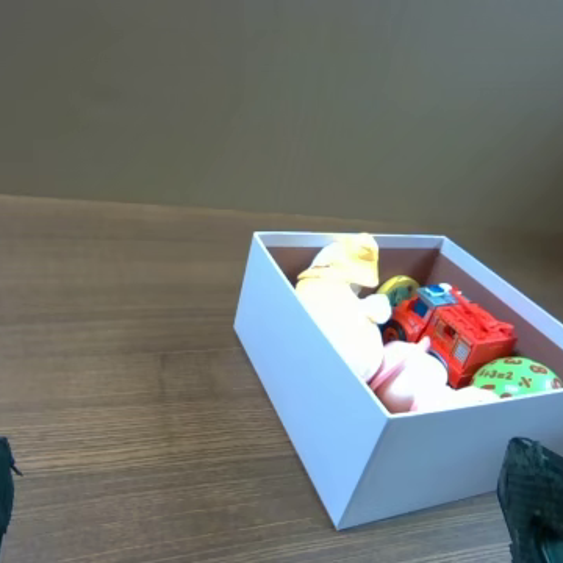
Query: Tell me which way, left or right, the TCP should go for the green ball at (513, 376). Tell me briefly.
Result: The green ball at (513, 376) lies to the gripper's right.
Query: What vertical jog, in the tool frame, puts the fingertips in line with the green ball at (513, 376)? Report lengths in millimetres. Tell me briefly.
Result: It's 130 millimetres down in the gripper's frame.
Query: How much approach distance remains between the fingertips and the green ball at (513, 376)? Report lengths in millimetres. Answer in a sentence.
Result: Along where the gripper points, the separation between its tips and the green ball at (513, 376) is 202 millimetres.
